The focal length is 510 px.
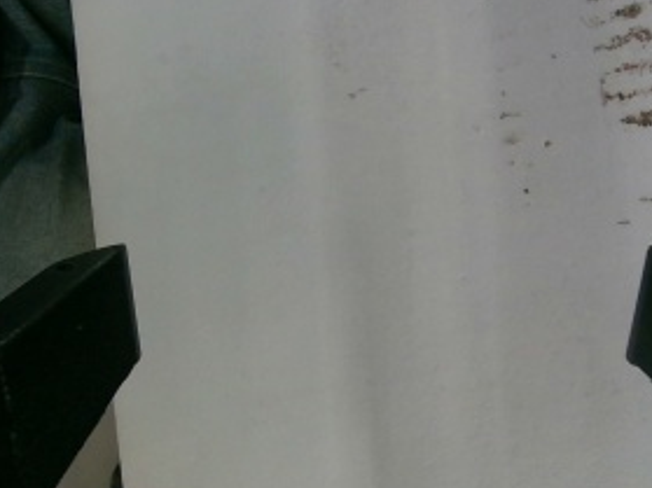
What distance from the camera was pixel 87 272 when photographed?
8.2cm

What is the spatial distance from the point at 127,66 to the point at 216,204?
0.075 metres

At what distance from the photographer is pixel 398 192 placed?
0.215 metres

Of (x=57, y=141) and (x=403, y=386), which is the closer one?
(x=403, y=386)

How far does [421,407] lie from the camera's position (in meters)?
0.214

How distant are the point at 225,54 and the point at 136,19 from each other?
0.044 m

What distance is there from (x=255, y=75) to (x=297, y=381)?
13.4cm

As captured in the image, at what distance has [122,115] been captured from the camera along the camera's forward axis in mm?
226

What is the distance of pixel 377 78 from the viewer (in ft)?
0.710

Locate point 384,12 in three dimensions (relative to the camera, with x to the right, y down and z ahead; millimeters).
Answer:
(25, -100, 216)

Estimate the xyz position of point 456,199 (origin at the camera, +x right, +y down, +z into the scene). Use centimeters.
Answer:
(5.5, -1.9, 21.3)

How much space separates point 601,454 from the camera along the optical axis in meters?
0.208

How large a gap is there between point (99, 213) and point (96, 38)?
7.9 centimetres

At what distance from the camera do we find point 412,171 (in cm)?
21.5

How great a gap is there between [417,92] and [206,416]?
0.547ft

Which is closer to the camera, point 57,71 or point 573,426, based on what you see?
point 573,426

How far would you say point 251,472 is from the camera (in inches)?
8.68

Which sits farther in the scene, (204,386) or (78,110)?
(78,110)

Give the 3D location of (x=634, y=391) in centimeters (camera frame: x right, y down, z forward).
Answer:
(12.7, 6.0, 20.7)

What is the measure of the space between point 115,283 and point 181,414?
0.153 metres

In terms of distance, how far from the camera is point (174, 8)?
0.224 meters
